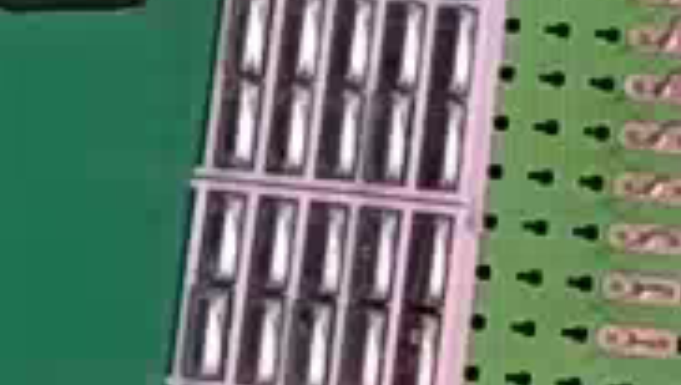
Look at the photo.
### Using depth, how far is pixel 671,65 from pixel 402,293?
(A) 7 cm
(B) 12 cm
(C) 21 cm
(D) 37 cm
D

### Checking: how far is pixel 447,241 from my camera right now?
(A) 31 cm
(B) 63 cm
(C) 128 cm
(D) 259 cm
B

### What is the distance between the camera and pixel 394,315?
(A) 162 cm
(B) 40 cm
(C) 102 cm
(D) 64 cm
D

### Checking: how far is pixel 177,383 from my camera right now?
(A) 67 cm
(B) 144 cm
(C) 31 cm
A

### Estimate how far from the lens pixel 144,95 is.
(A) 14 cm
(B) 6 cm
(C) 62 cm
(D) 29 cm
C

### What's the 3D distance pixel 144,95 to pixel 394,315?
(A) 24 cm
(B) 13 cm
A

